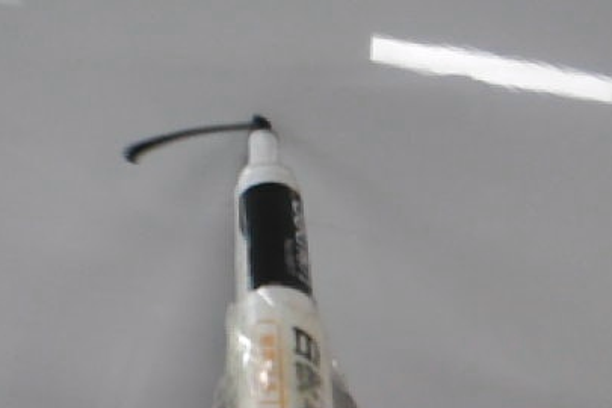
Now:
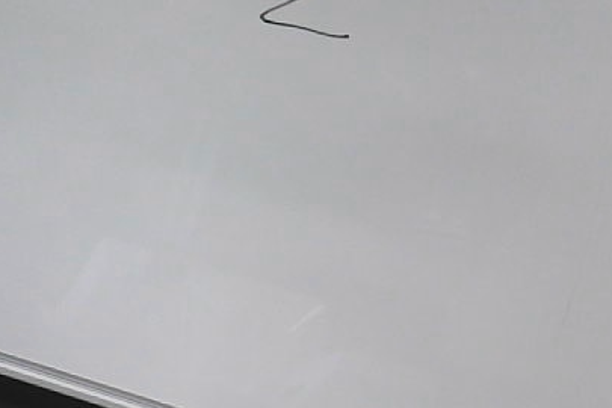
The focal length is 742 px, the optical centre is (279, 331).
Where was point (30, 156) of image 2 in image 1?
out of view
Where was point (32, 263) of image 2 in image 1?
out of view
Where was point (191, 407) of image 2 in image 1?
out of view
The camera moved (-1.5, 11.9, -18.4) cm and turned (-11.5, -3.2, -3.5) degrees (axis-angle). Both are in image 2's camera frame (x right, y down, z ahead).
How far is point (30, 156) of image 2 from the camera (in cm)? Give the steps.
Same point in image 1: out of view, so can't triangulate
Estimated depth ≈ 44.5 cm
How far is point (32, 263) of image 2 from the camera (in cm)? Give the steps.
Same point in image 1: out of view, so can't triangulate
Estimated depth ≈ 48.2 cm
